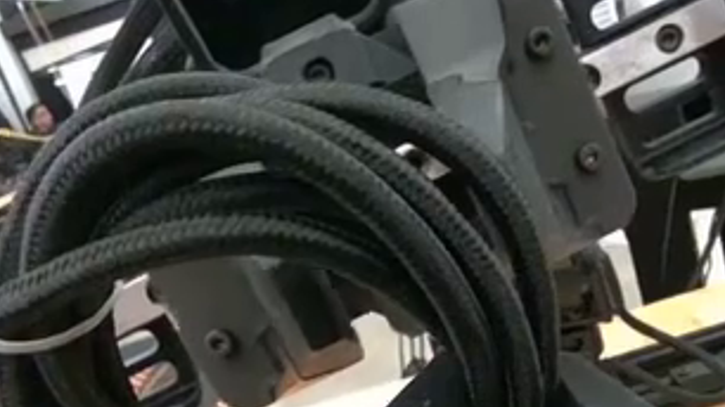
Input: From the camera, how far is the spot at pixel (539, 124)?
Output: 6.1 in
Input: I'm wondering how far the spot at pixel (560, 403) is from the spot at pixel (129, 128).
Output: 2.4 in
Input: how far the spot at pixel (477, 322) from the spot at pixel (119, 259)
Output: 1.7 in
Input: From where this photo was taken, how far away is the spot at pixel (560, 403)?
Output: 3.5 in
